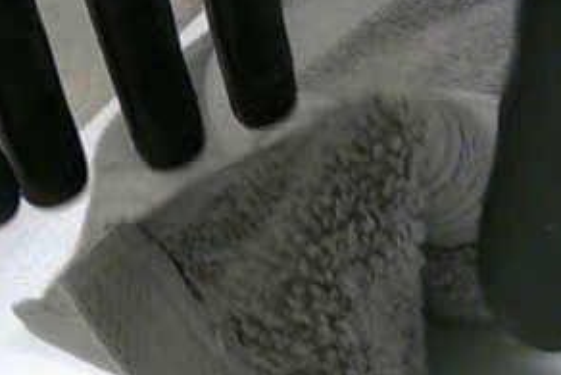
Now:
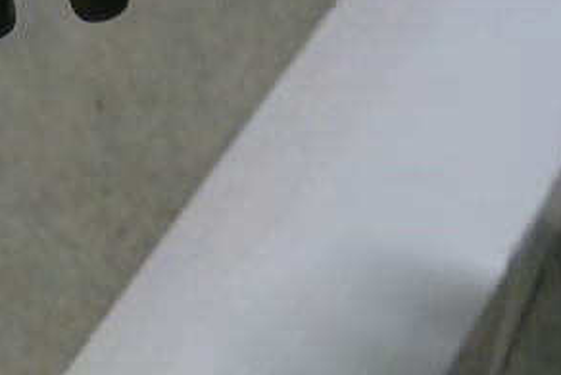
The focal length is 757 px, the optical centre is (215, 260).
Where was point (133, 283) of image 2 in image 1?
out of view
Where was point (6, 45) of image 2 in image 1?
out of view
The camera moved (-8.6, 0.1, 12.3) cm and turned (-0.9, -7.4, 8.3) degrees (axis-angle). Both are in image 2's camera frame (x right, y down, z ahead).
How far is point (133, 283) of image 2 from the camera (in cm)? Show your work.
Same point in image 1: out of view, so can't triangulate
Estimated depth ≈ 58.1 cm
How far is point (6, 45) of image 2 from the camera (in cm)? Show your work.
Same point in image 1: out of view, so can't triangulate
Estimated depth ≈ 52.3 cm
